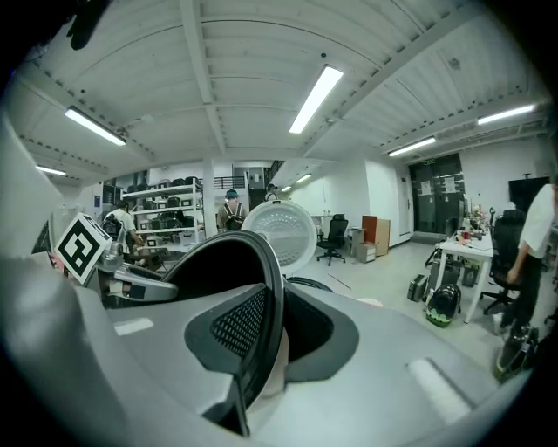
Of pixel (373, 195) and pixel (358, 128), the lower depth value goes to pixel (358, 128).
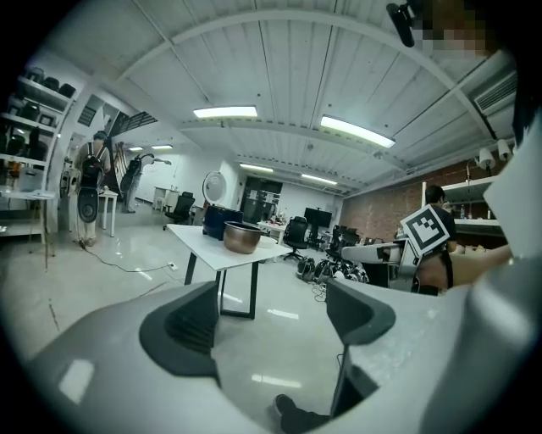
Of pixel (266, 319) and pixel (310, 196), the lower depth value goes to pixel (266, 319).
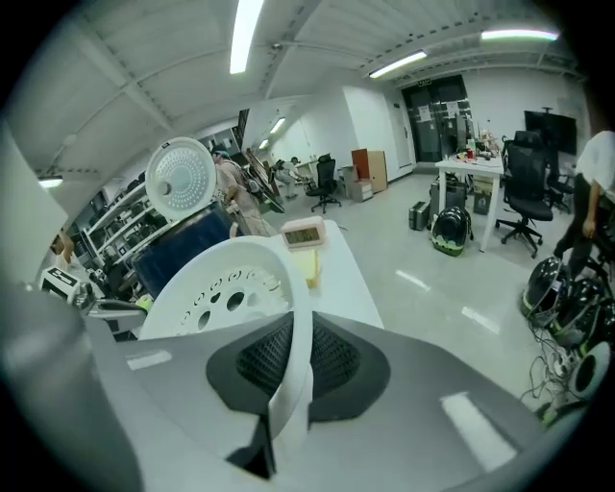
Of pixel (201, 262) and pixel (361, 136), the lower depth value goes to pixel (201, 262).
